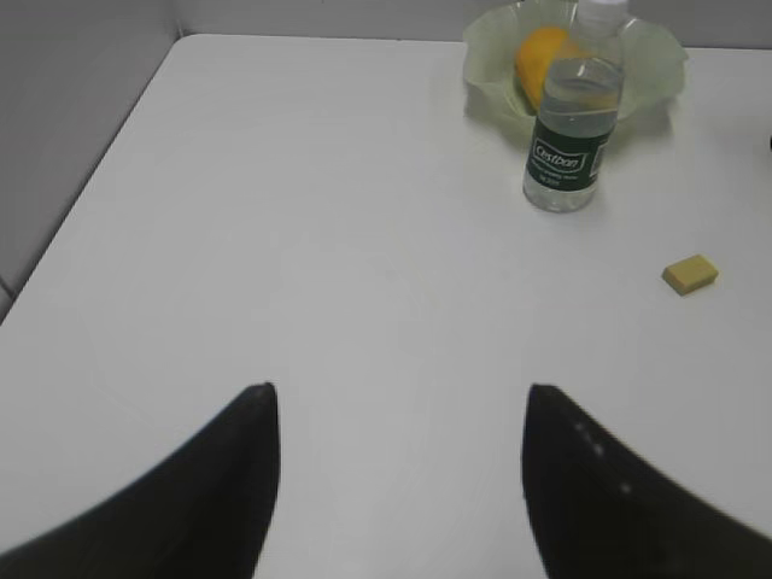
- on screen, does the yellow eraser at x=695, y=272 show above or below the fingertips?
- Above.
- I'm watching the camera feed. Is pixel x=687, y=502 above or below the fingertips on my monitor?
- Below.
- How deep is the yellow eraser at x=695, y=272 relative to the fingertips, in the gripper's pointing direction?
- 30.5 cm.
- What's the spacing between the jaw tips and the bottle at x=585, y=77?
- 36.4 cm.
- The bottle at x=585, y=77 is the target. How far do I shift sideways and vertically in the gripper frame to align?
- 13.4 cm to the right, 4.7 cm up.
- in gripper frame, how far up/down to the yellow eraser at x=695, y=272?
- 8.6 cm down.
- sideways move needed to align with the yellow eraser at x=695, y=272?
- 22.1 cm to the right.
